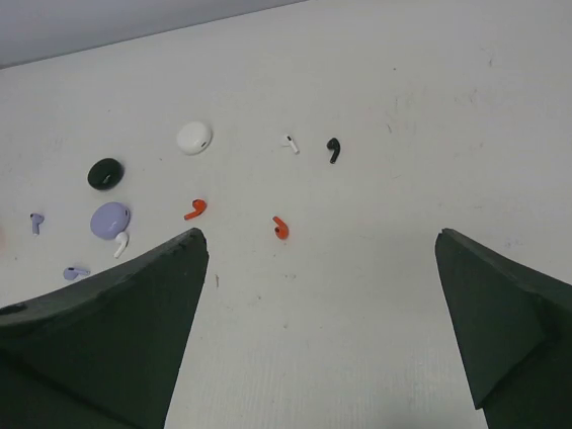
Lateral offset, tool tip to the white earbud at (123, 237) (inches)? 10.0in to the left
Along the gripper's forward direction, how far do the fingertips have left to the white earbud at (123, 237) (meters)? 0.183m
